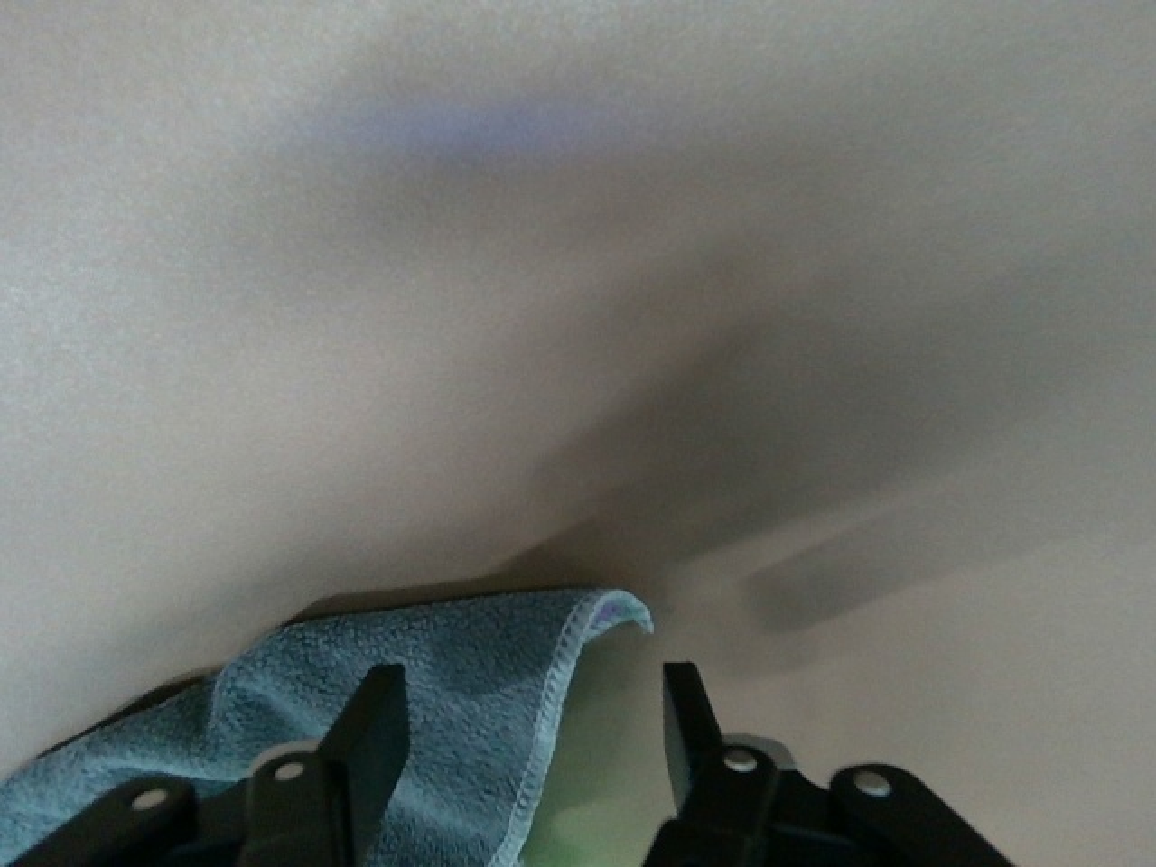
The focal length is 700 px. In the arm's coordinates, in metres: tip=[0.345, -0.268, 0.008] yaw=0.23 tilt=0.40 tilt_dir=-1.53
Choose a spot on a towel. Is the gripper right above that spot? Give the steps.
Towel: pixel (488, 660)
Where the gripper would land: (536, 690)
Error right in the picture ≈ -0.012 m
Error up in the picture ≈ 0.006 m
Picture right, in the arm's axes = (cos(yaw), sin(yaw)) = (cos(0.23), sin(0.23)) = (0.974, 0.228)
Picture up, in the arm's axes = (-sin(yaw), cos(yaw)) = (-0.228, 0.974)
Move = error right × picture right + error up × picture up = -0.012 × (0.974, 0.228) + 0.006 × (-0.228, 0.974) = (-0.013, 0.003) m
New position = tip + move = (0.345, -0.268) + (-0.013, 0.003) = (0.332, -0.265) m
Length of the move = √((-0.013)² + 0.003²) = 0.013 m
Lined up (within 0.02 m)? 0.013 < 0.02, so yes
